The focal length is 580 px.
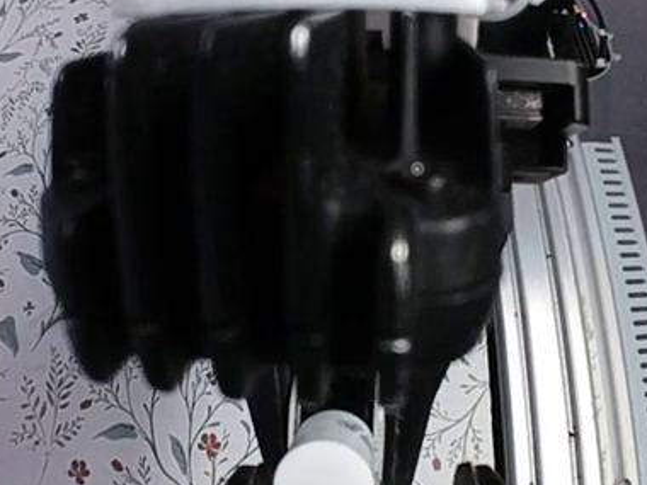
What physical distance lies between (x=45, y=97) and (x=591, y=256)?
0.50 metres

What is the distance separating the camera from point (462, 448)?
0.35 metres

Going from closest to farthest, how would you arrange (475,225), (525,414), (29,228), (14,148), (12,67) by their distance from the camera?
(475,225) → (525,414) → (29,228) → (14,148) → (12,67)

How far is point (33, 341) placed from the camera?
39.8 cm

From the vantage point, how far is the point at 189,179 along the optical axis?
0.04m

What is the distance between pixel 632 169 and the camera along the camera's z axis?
1.441 feet

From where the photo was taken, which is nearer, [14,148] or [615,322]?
[615,322]

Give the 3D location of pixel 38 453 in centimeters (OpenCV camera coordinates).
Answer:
(-20.2, 15.1, 36.1)

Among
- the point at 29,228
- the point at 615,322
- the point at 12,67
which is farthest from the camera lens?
the point at 12,67

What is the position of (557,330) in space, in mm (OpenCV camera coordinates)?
(164, 64, 384)

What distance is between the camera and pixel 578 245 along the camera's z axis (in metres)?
0.41

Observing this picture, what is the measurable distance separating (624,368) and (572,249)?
98mm

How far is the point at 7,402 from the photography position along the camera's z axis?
0.38 meters

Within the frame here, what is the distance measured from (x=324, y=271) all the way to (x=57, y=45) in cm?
61.0

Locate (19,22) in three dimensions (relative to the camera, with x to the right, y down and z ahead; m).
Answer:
(-0.346, -0.238, 0.560)

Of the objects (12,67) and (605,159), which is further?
(12,67)

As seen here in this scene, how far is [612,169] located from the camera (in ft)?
1.44

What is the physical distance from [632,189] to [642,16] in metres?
0.24

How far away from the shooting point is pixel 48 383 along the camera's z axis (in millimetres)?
383

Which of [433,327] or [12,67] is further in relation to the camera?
[12,67]

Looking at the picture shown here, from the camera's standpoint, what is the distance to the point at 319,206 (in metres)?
0.03

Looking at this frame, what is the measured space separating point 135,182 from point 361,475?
0.07 metres

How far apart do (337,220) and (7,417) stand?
0.43 meters
